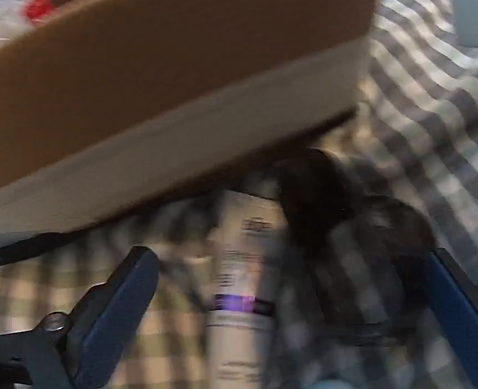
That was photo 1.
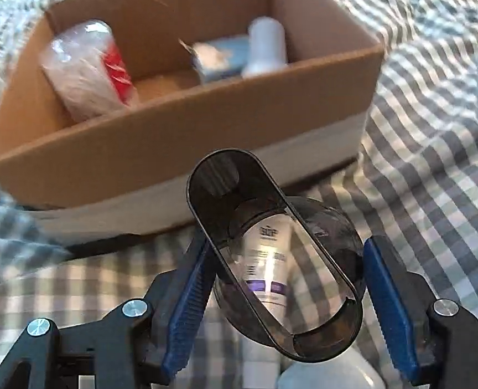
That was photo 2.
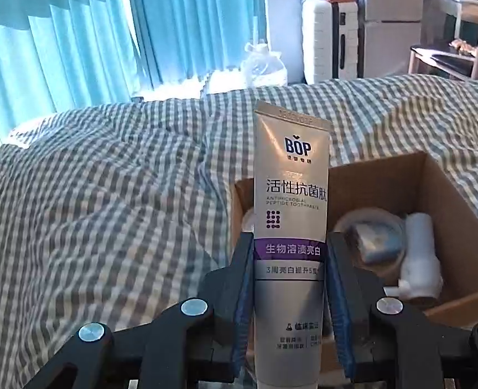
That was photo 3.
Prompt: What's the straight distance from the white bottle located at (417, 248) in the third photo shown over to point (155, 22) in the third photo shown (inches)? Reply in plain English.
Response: A straight line from the white bottle located at (417, 248) in the third photo shown to point (155, 22) in the third photo shown would be 89.9 inches long.

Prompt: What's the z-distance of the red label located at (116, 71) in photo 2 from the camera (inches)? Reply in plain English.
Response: From where the picture was taken, the red label located at (116, 71) in photo 2 is about 9.4 inches away.

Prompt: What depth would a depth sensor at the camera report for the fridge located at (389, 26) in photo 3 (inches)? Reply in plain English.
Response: The fridge located at (389, 26) in photo 3 appears at a camera distance of 66.8 inches.

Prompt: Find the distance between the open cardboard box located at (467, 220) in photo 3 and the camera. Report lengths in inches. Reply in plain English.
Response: Measured from the camera, the open cardboard box located at (467, 220) in photo 3 is 10.4 inches away.

